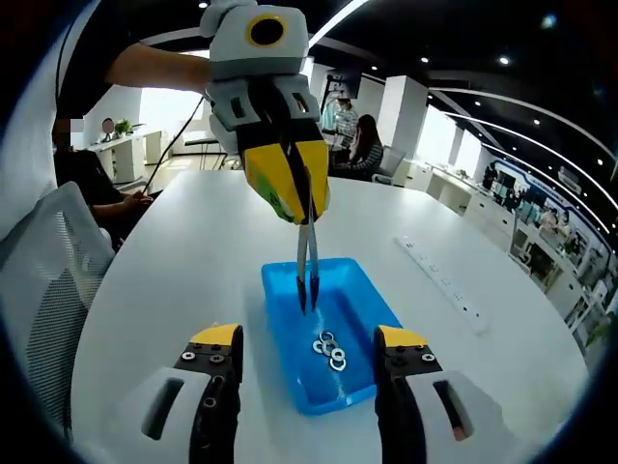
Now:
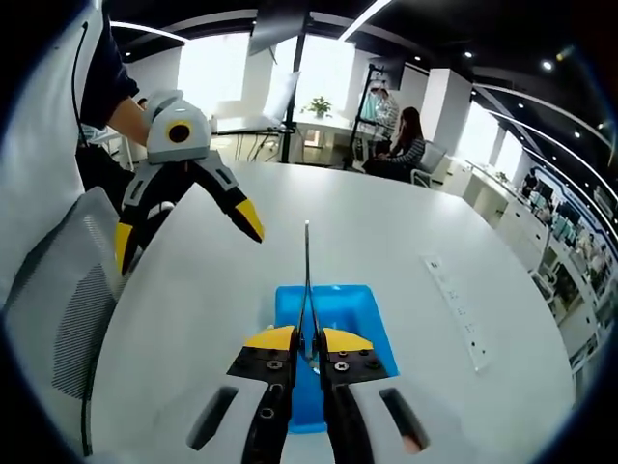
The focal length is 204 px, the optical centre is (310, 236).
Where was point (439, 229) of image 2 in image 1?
[408, 217]
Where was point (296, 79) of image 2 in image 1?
hidden
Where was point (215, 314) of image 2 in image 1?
[197, 306]
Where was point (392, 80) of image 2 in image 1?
[350, 90]
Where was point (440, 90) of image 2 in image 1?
[397, 97]
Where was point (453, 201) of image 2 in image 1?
[419, 195]
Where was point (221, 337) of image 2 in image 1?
[206, 329]
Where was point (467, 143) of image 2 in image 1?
[425, 146]
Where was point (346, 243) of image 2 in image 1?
[320, 232]
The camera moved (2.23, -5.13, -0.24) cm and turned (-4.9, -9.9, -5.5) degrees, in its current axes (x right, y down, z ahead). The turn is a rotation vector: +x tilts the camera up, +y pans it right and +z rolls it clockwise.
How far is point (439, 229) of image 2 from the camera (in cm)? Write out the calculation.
In image 1: (408, 217)
Lens distortion: too large to triangulate
Estimated depth ≈ 52.2 cm
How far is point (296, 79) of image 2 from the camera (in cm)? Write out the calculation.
In image 1: hidden, so can't triangulate
Estimated depth ≈ 61.6 cm
